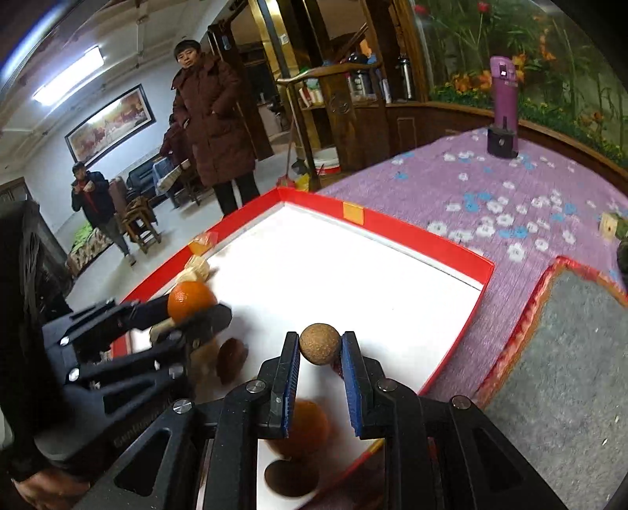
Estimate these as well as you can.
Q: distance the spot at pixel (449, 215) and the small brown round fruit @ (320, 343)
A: 8.8 inches
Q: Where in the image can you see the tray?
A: (412, 232)
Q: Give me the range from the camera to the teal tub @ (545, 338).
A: not in this picture
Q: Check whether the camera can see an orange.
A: yes
